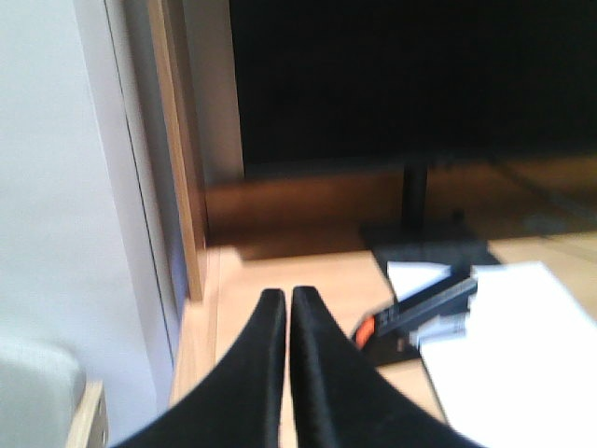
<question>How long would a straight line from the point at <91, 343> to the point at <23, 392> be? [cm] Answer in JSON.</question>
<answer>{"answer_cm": 9.1}</answer>
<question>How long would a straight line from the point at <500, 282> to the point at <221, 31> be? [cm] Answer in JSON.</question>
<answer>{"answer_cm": 52.2}</answer>
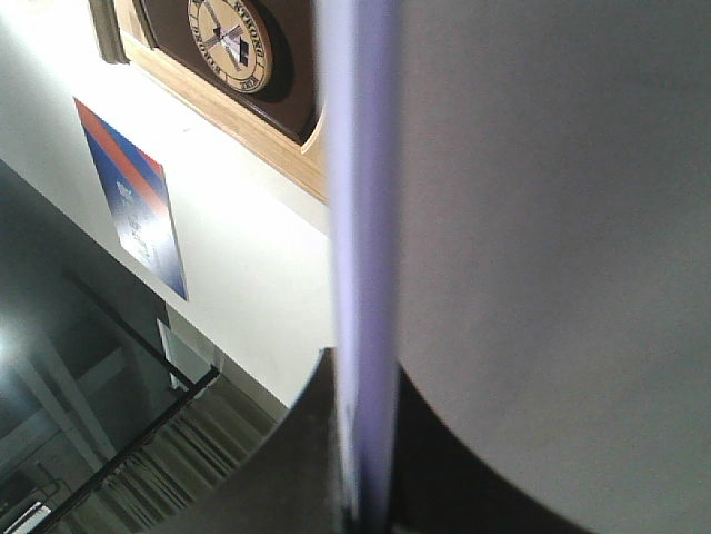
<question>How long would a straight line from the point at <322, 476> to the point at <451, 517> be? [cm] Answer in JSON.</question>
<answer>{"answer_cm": 1.8}</answer>
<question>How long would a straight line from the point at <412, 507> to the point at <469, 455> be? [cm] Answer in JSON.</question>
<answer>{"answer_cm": 1.5}</answer>
